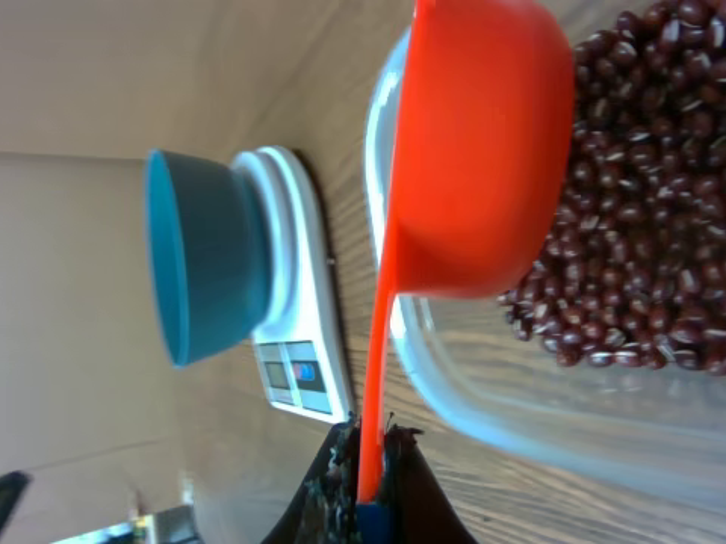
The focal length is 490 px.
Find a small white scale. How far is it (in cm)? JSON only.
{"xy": [298, 345], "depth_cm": 37.5}
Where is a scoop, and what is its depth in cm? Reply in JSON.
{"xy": [489, 70], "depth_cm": 9.3}
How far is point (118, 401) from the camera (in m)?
1.035
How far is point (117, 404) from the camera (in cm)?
103.3
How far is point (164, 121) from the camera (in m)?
0.859
